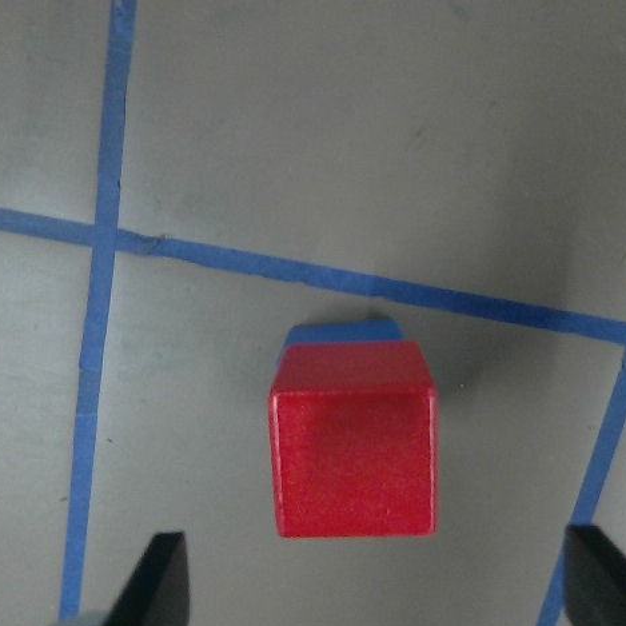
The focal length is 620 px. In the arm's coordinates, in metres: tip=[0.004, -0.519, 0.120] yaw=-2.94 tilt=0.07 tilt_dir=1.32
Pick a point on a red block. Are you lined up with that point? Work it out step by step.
Red block: pixel (351, 403)
Going straight down, the gripper lands at: (368, 497)
Error right in the image ≈ -0.005 m
Error up in the image ≈ 0.030 m
Image right, in the arm's axes = (cos(yaw), sin(yaw)) = (cos(-2.94), sin(-2.94)) = (-0.980, -0.200)
Image up, in the arm's axes = (-sin(yaw), cos(yaw)) = (0.200, -0.980)
Move = error right * image right + error up * image up = -0.005 * (-0.980, -0.200) + 0.030 * (0.200, -0.980) = (0.011, -0.028) m
Target = tip + move = (0.004, -0.519) + (0.011, -0.028) = (0.015, -0.547) m
Distance to move = sqrt(0.011^2 + (-0.028)^2) = 0.030 m
Lined up (within 0.02 m)? 0.030 >= 0.02, so no
